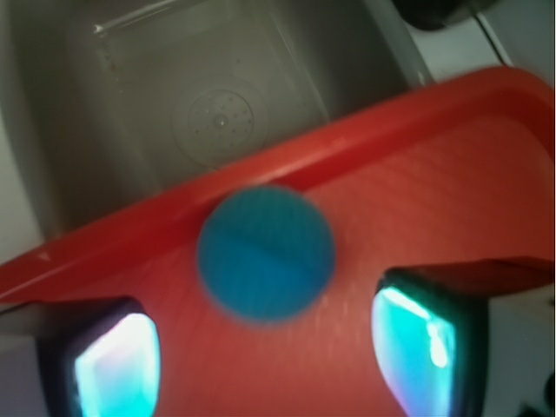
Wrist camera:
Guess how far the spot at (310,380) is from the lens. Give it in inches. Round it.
5

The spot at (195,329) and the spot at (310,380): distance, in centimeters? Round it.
5

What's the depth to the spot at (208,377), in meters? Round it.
0.11

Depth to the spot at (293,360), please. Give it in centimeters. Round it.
12

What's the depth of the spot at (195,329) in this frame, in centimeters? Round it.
11

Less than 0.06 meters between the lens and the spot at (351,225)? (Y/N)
N

